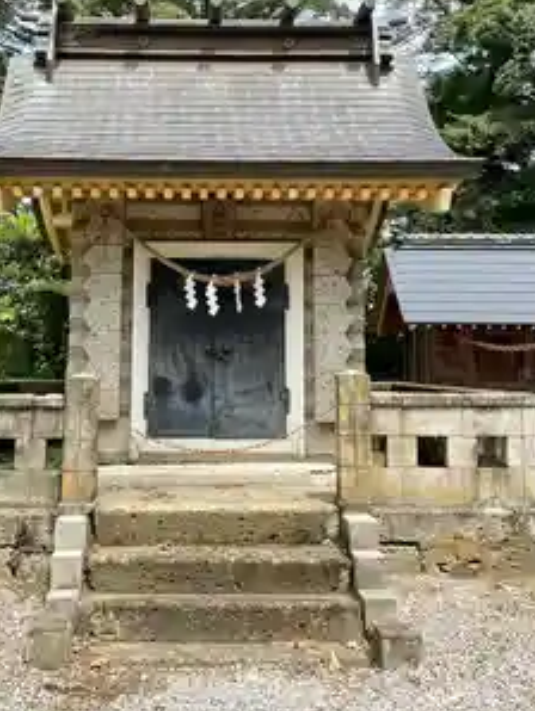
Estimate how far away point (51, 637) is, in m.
5.37
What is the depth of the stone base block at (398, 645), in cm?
535.5
